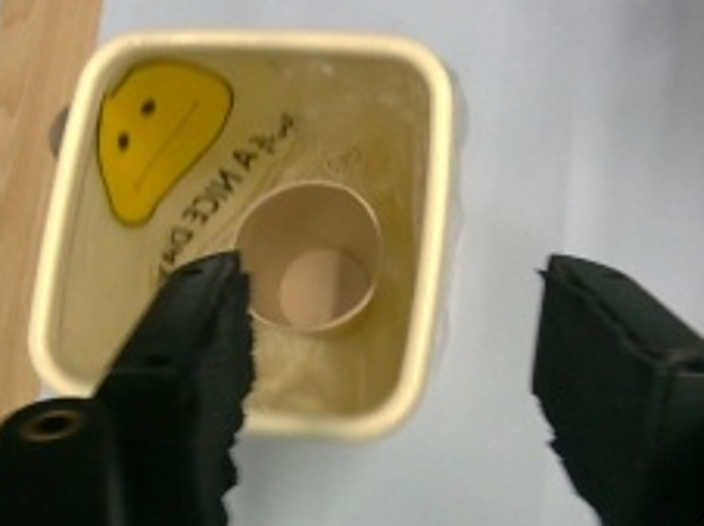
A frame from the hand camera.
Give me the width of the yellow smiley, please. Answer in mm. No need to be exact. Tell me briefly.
About 68 millimeters across.

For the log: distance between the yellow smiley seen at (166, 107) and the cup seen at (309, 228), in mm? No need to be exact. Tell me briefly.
About 96 millimeters, straight-line.

